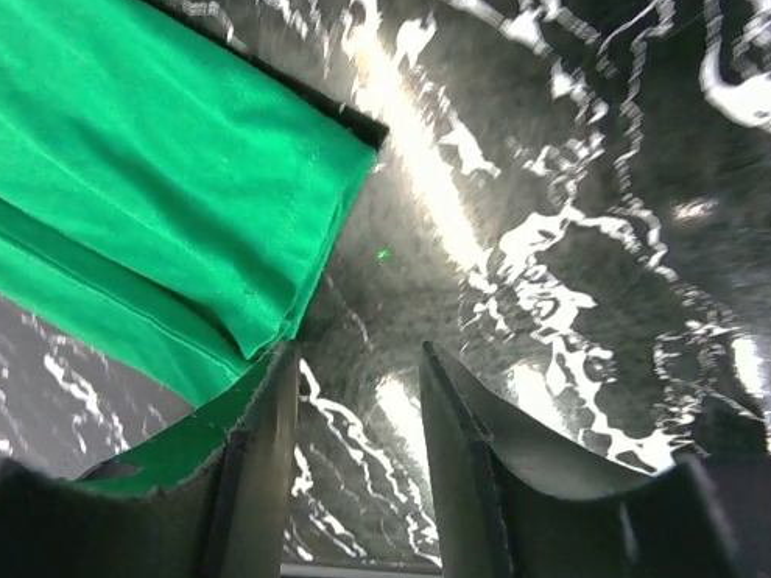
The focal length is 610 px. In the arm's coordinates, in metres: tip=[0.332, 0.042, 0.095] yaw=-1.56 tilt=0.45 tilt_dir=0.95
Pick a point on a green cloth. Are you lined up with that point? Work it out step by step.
Green cloth: pixel (66, 148)
Spot straight below the gripper: (448, 194)
Error right in the picture ≈ -0.162 m
Error up in the picture ≈ 0.000 m
Picture right, in the arm's axes = (cos(yaw), sin(yaw)) = (cos(-1.56), sin(-1.56)) = (0.011, -1.000)
Picture up, in the arm's axes = (-sin(yaw), cos(yaw)) = (1.000, 0.011)
Move = error right × picture right + error up × picture up = -0.162 × (0.011, -1.000) + 0.000 × (1.000, 0.011) = (-0.002, 0.162) m
Target = tip + move = (0.332, 0.042) + (-0.002, 0.162) = (0.330, 0.204) m
Length of the move = √((-0.002)² + 0.162²) = 0.162 m
Lined up (within 0.02 m)? 0.162 ≥ 0.02, so no
